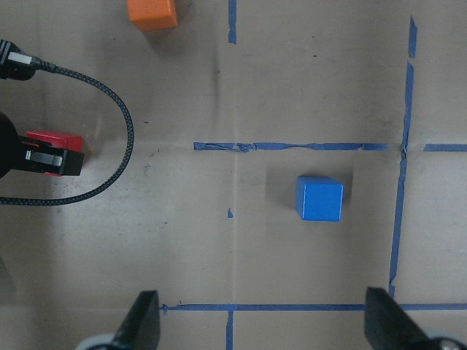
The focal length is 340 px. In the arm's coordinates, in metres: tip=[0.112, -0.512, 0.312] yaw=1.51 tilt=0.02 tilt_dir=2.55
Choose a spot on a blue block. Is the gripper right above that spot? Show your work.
Blue block: at (318, 193)
Going straight down, the gripper lands at: (242, 194)
Error right in the image ≈ 0.093 m
Error up in the image ≈ 0.007 m
Image right, in the arm's axes = (cos(yaw), sin(yaw)) = (cos(1.51), sin(1.51)) = (0.061, 0.998)
Image up, in the arm's axes = (-sin(yaw), cos(yaw)) = (-0.998, 0.061)
Move = error right · image right + error up · image up = 0.093 · (0.061, 0.998) + 0.007 · (-0.998, 0.061) = (-0.001, 0.093) m
Target = tip + move = (0.112, -0.512) + (-0.001, 0.093) = (0.111, -0.419) m
Length of the move = √((-0.001)² + 0.093²) = 0.093 m
Lined up (within 0.02 m)? 0.093 ≥ 0.02, so no
